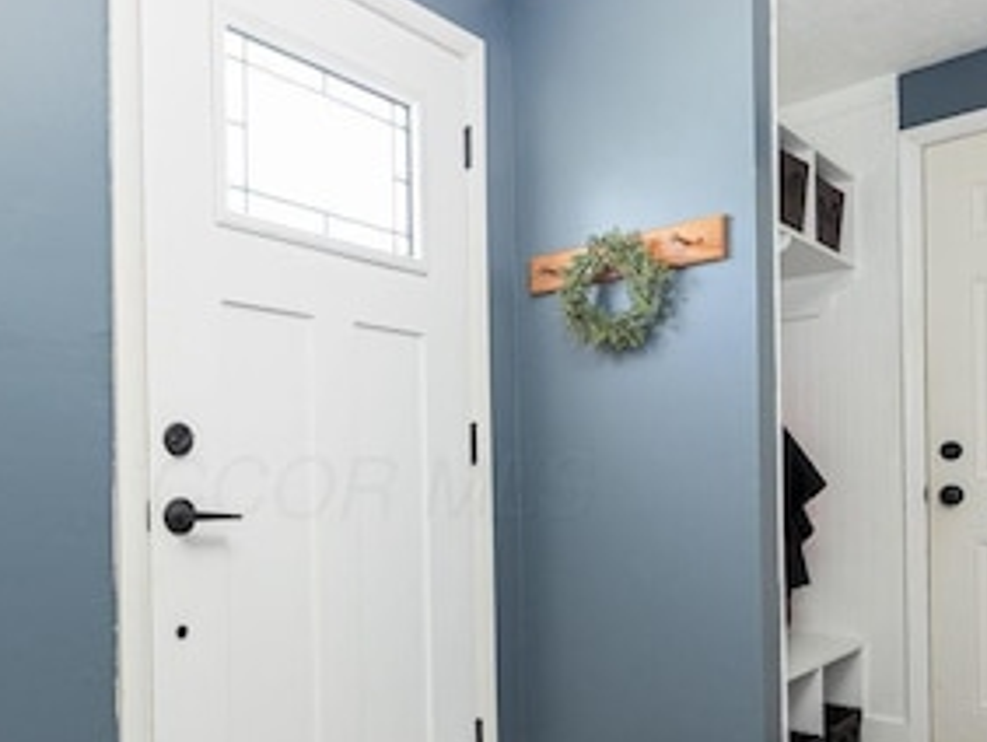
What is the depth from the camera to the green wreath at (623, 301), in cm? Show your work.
Edge pixels: (616, 231), (616, 356)
Actual size across the line of sight: about 31.4 cm
Apparent size = 356 - 231 = 125 px
Focal length: about 850 px
Depth = focal length * actual size / apparent size = 850 * 31.4 / 125 = 213.5 cm
